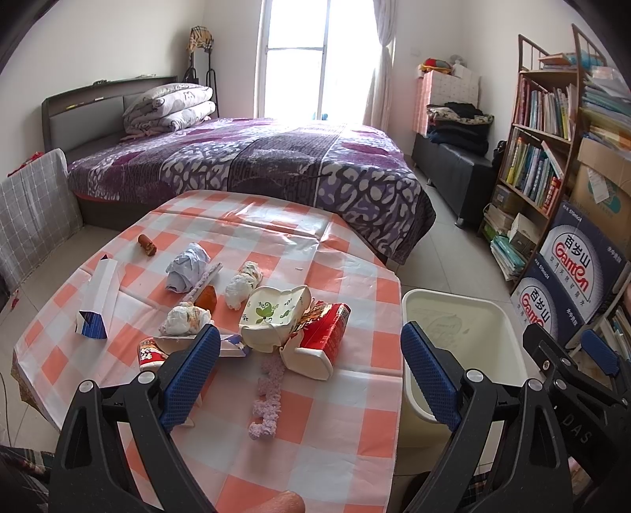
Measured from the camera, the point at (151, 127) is 131.2 centimeters away.
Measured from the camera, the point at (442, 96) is 144.8 centimeters away.
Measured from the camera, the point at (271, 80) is 215.7 centimeters away.
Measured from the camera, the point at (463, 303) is 36.6 centimeters away.
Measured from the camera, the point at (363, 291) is 36.9 centimeters away.
